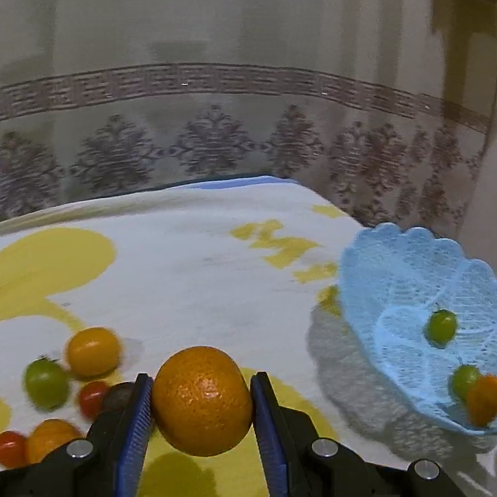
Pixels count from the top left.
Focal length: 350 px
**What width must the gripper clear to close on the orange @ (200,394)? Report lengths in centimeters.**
That'd be about 3.2 centimeters.

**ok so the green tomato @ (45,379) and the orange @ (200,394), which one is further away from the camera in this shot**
The farther one is the green tomato.

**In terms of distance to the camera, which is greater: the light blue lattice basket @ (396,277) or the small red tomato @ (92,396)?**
Probably the light blue lattice basket.

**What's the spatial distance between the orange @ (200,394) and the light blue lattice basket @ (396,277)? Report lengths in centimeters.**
Just about 28.8 centimeters.

